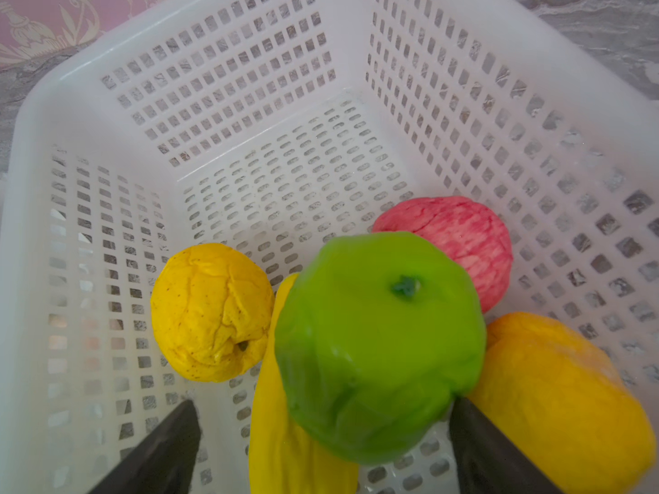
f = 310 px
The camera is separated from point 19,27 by 0.433 m.
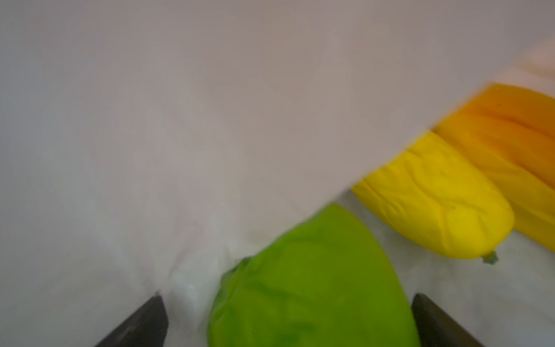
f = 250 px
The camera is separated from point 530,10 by 0.196 m.
